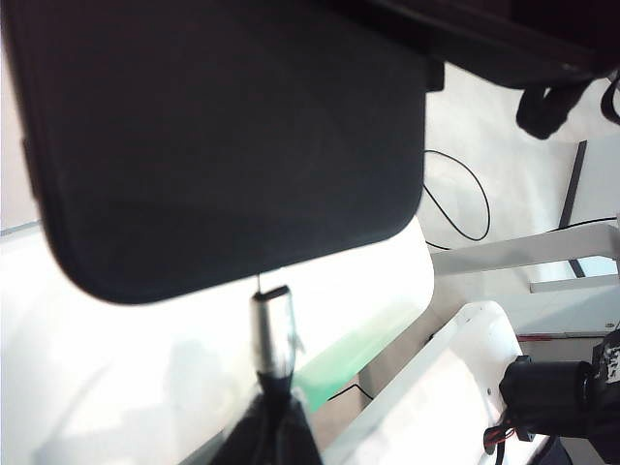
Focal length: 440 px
Q1. From where the camera stands, is the surface at (237,44) or the surface at (296,282) closer?
A1. The surface at (237,44).

Q2. What's the z-distance of the phone located at (224,135) from the camera? Round it.
A2. Around 3 in.

Q3. Find the distance between the surface at (447,20) and the camera. Round it.
A3. Around 4 in.

